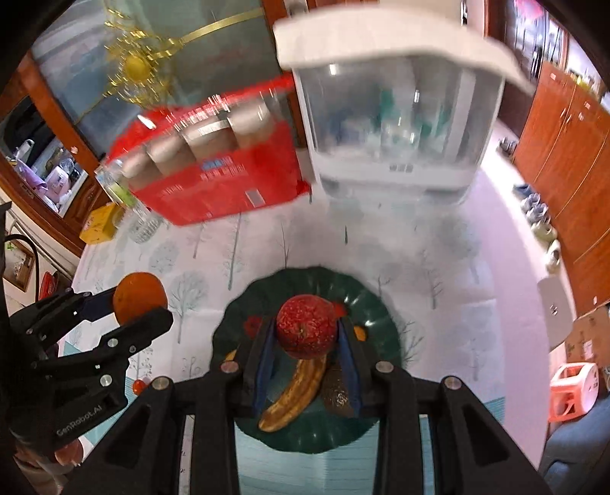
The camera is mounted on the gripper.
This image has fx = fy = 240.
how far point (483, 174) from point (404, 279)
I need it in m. 0.327 metres
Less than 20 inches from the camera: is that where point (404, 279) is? Yes.
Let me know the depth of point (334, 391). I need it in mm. I'd estimate 212 millimetres.
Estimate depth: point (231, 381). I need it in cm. That's 7.0 centimetres.
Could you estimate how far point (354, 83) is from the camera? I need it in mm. It's roughly 200 millimetres from the lens.
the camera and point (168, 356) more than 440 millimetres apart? No.
